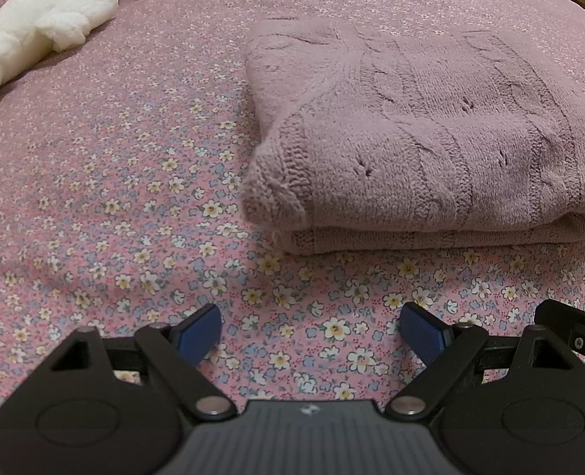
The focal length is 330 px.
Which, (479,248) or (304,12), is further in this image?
(304,12)

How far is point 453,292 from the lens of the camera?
0.145m

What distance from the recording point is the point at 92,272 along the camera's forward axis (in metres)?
0.160

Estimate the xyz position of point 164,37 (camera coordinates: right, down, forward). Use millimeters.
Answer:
(-175, -262, 361)

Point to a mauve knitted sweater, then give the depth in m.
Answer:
(432, 141), 0.138 m

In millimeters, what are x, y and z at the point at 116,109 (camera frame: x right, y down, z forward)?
(-162, -115, 257)

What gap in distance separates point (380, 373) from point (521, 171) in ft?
0.394

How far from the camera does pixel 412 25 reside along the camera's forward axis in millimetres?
330

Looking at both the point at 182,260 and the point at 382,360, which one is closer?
the point at 382,360

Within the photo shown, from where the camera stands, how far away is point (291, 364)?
0.133m

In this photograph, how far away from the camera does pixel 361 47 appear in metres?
0.200

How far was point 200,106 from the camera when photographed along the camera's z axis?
237 millimetres

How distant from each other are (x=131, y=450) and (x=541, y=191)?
0.640 feet

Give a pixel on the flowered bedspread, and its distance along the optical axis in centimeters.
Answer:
(104, 203), 18.8 centimeters

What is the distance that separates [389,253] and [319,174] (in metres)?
0.064

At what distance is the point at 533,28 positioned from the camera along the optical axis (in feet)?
1.222

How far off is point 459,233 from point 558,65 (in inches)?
15.02

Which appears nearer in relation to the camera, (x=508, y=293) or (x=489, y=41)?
(x=508, y=293)

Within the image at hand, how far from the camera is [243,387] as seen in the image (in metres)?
0.128
